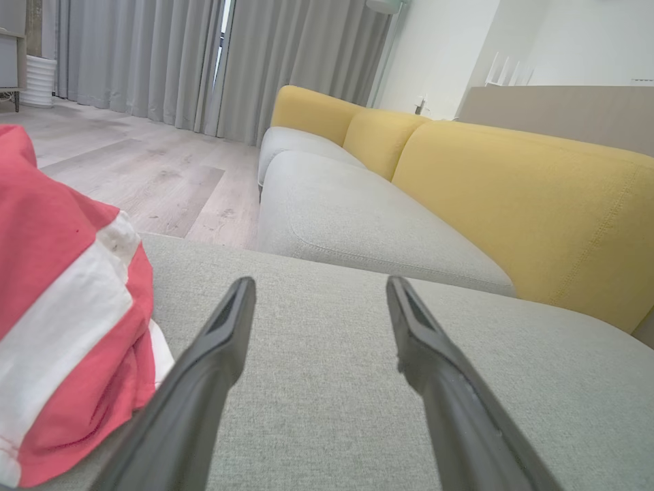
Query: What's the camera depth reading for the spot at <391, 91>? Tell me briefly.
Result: The camera is 2891mm from the spot at <391, 91>.
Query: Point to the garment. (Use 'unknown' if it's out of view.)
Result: <6, 307>
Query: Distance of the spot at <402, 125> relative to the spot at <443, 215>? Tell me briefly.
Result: About 748mm.
